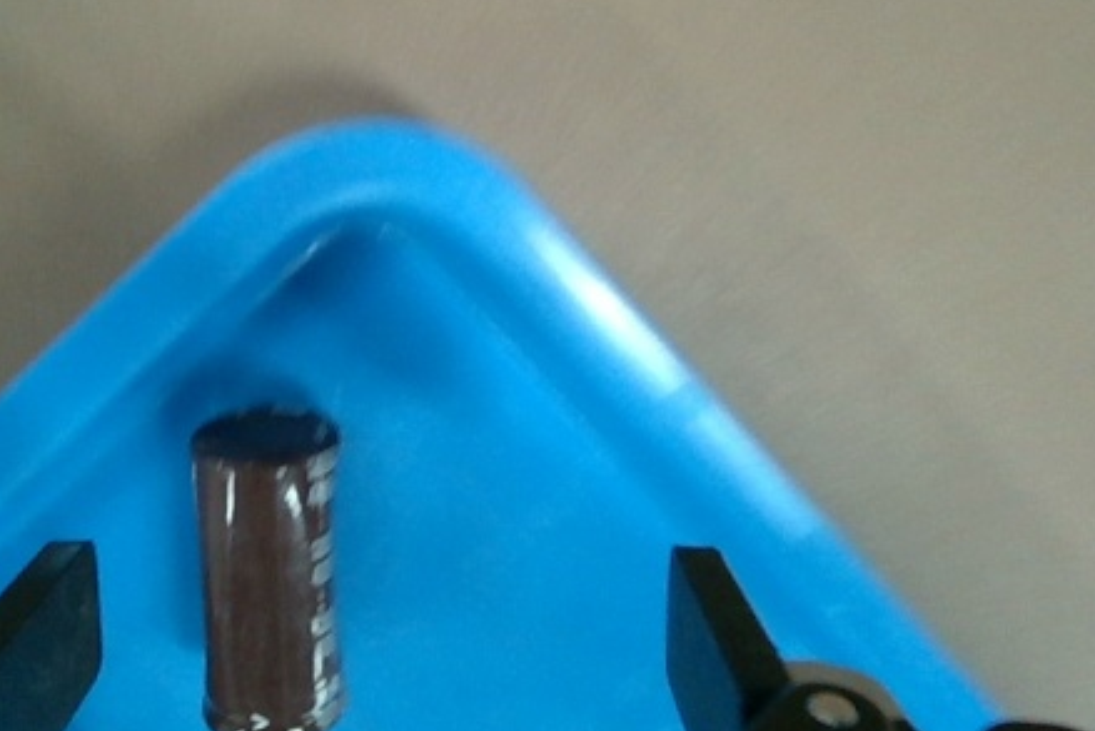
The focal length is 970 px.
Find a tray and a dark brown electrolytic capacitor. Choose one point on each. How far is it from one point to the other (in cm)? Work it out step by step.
Tray: pixel (13, 485), depth ≈ 16.9 cm
Dark brown electrolytic capacitor: pixel (265, 572), depth ≈ 18.8 cm
Difference in the image plane ≈ 4.6 cm
Depth difference = 18.8 − 16.9 = 1.9 cm
Distance = √(difference in the image plane² + depth difference²) = √(4.6² + 1.9²) = 5.0 cm
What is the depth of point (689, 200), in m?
0.209
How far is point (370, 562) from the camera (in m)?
0.215
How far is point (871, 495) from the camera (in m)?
0.229
